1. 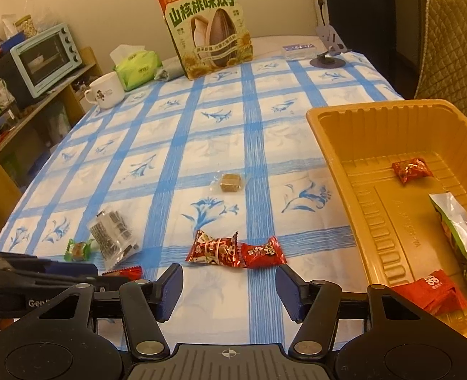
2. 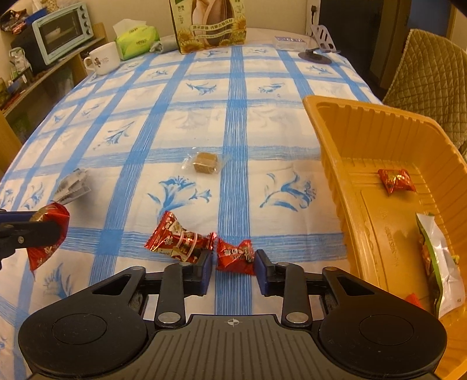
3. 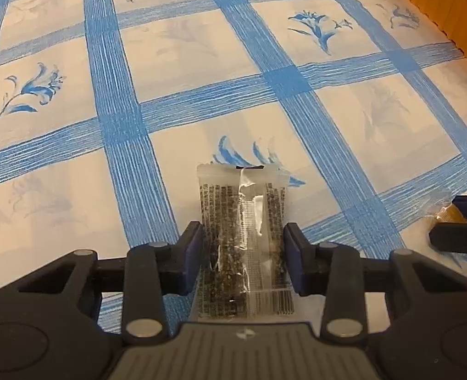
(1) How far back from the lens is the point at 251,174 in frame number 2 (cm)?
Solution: Estimated at 22.4 cm.
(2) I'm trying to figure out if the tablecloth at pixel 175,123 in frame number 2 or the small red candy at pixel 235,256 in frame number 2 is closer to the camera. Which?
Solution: The small red candy, by the look of it.
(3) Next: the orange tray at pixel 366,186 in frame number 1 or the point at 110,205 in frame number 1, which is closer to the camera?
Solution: The nearer one is the orange tray at pixel 366,186 in frame number 1.
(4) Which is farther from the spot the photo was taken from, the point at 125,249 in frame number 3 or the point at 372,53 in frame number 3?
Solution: The point at 372,53 in frame number 3, by depth.
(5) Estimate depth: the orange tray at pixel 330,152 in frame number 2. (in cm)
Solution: Approximately 14.7 cm.
